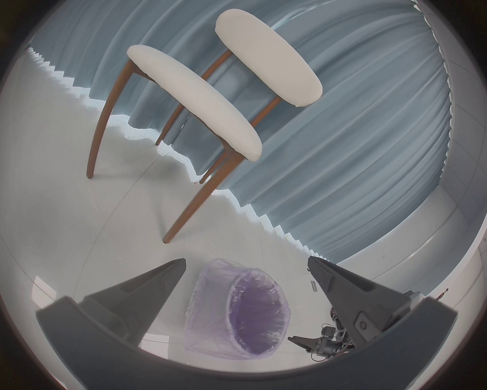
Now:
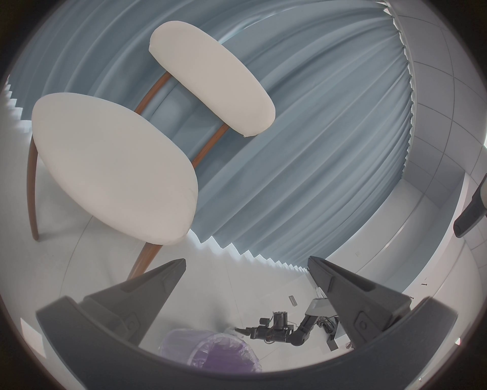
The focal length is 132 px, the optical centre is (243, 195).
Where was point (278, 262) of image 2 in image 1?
[306, 247]
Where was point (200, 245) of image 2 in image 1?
[239, 209]
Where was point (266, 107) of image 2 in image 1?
[314, 84]
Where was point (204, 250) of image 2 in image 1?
[242, 215]
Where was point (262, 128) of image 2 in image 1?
[312, 100]
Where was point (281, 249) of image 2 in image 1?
[311, 233]
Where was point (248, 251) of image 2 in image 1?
[279, 226]
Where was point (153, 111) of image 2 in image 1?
[215, 80]
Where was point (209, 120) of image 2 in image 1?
[263, 94]
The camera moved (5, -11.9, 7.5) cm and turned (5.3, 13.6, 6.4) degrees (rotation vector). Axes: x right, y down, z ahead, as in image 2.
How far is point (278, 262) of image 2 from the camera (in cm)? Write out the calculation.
Match in image 1: (306, 247)
Lens distortion: too large to triangulate
Depth ≈ 151.4 cm
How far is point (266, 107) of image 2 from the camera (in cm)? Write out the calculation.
Match in image 1: (314, 84)
Lens distortion: too large to triangulate
Depth ≈ 36.8 cm
